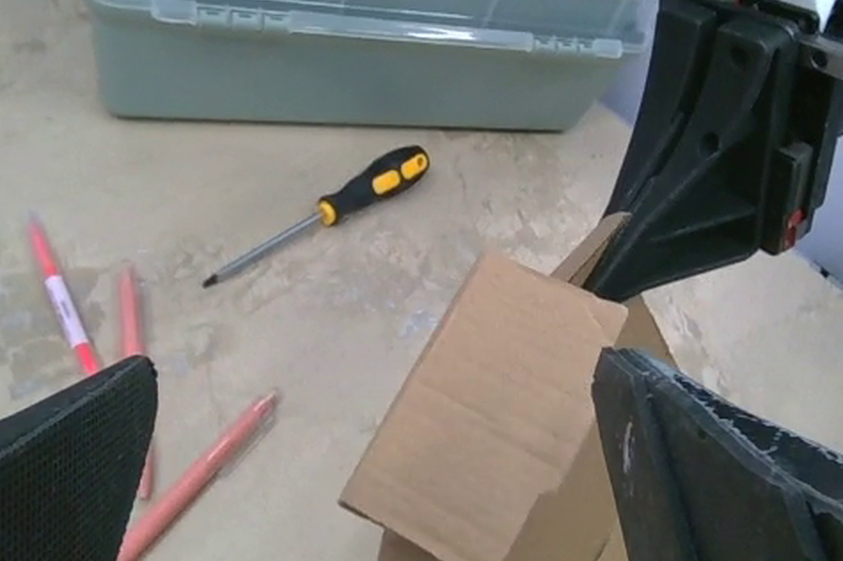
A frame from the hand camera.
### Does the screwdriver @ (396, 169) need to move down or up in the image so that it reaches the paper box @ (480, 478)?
down

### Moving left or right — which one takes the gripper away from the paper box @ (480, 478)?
left

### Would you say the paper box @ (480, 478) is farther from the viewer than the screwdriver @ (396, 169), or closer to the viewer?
closer

